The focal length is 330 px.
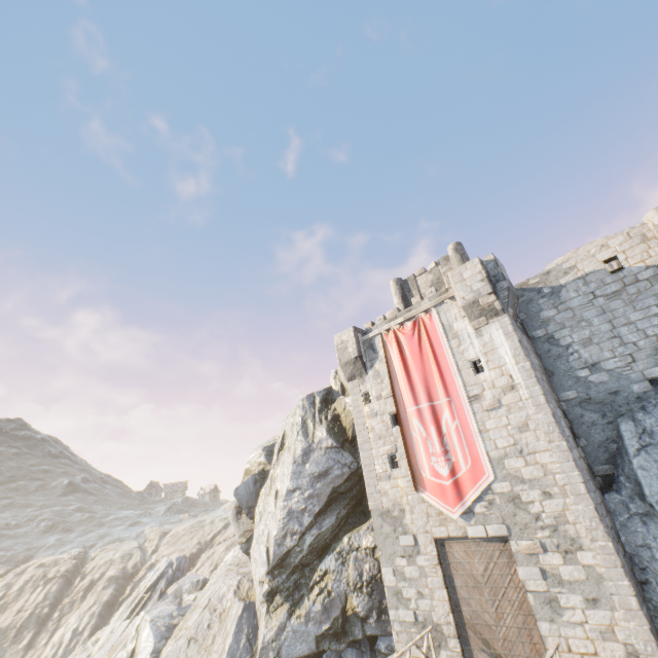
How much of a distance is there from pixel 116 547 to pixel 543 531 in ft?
206

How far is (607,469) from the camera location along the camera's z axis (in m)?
12.8

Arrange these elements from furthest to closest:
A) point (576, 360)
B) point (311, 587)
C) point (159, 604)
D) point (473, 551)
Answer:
point (159, 604) → point (311, 587) → point (576, 360) → point (473, 551)

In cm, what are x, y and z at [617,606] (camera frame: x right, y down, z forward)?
(853, 819, 973)

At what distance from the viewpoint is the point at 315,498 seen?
1892 centimetres

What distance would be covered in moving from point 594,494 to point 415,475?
635cm

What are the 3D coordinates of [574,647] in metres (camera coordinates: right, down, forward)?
(7.55, 9.79, 10.12)

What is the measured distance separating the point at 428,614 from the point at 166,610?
24.1 metres

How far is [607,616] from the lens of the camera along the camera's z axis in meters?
9.81

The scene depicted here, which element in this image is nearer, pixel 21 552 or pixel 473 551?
pixel 473 551

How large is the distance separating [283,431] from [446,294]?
17917 millimetres

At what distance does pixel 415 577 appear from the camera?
13.8 m

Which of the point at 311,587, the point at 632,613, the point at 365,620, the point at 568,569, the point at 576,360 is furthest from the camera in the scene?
the point at 311,587

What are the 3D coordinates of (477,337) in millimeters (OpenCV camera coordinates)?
(6534, 384, 14469)

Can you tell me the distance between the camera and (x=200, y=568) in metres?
41.0

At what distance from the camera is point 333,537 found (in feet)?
59.7

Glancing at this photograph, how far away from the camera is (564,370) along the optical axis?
14.5 metres

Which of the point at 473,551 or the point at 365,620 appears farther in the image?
the point at 365,620

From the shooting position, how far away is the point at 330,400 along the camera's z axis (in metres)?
23.6

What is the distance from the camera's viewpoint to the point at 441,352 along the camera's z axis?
50.4 feet

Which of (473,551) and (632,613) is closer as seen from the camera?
(632,613)

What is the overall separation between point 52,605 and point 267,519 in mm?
39152

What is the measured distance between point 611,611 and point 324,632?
12834 mm
